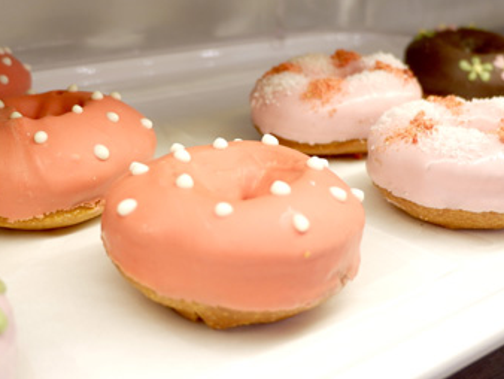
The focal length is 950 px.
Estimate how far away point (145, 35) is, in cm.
59.2
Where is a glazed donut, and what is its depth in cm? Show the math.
Position in the image: (234, 230)
Endpoints: (100, 227), (360, 236)
Size in pixels = sqrt((360 - 100)^2 + (236 - 227)^2) = 260 px
True size ≈ 8.4 cm
Distance = focal length * true size / size in pixels = 950 * 8.4 / 260 = 30.7 cm
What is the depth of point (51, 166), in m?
0.360
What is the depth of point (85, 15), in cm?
56.1
